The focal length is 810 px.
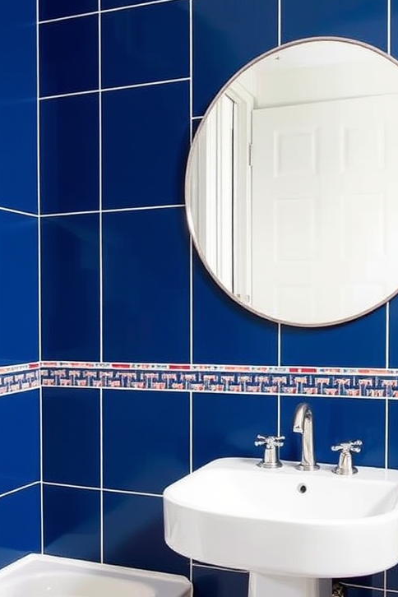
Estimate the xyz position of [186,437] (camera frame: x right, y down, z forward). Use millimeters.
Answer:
(-37, 400, 2287)

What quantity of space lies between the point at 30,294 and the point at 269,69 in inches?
37.7

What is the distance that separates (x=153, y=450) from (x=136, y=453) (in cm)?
6

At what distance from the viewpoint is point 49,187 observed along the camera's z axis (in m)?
2.53

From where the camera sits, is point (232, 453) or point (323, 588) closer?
point (323, 588)

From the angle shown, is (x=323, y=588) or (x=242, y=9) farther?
(x=242, y=9)

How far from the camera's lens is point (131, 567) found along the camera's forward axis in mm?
2357

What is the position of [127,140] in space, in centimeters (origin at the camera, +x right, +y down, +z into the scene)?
(-20, -45, 241)

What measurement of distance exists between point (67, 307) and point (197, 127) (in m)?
0.66

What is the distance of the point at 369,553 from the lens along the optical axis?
1550 millimetres

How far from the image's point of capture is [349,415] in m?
2.11

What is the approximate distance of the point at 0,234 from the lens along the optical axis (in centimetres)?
237

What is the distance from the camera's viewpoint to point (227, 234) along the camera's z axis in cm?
226

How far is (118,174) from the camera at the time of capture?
2417 millimetres

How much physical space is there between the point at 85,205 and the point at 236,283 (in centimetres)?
55

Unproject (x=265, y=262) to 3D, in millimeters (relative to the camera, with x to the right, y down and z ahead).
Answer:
(181, -94, 2216)

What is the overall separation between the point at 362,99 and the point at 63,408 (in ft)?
4.08

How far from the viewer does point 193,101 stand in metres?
2.33

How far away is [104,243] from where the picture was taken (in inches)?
95.7

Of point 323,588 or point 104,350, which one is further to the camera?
point 104,350

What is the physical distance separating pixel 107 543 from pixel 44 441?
1.24ft
